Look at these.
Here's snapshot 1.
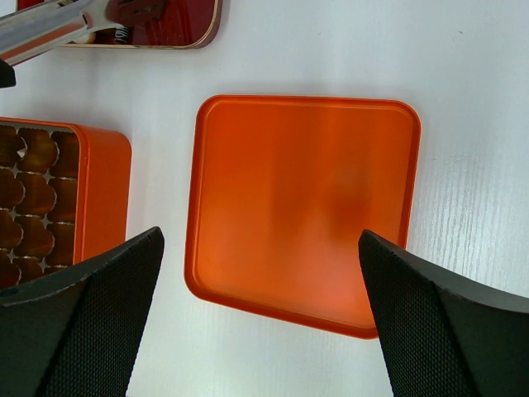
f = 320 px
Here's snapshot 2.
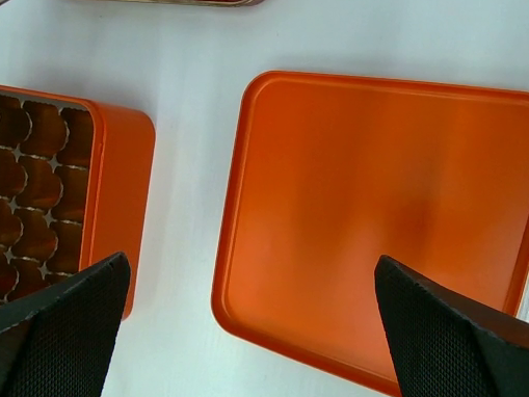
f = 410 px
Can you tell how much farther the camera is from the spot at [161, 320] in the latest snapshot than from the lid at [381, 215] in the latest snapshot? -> 7.7 cm
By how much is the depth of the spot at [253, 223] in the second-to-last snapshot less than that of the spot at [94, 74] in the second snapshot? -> 6.1 cm
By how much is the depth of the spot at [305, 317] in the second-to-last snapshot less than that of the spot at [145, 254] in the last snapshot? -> 5.8 cm
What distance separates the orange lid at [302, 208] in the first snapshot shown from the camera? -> 27.3 cm
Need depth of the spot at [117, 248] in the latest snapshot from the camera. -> 30.9 cm
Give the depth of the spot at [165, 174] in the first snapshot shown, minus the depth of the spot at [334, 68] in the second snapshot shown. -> 5.4 cm
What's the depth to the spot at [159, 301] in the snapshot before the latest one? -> 32.5 cm
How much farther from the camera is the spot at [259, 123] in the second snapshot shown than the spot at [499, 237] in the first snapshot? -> 5.6 cm
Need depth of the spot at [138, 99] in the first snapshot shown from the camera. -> 32.1 cm
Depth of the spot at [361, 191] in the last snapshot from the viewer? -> 25.7 cm
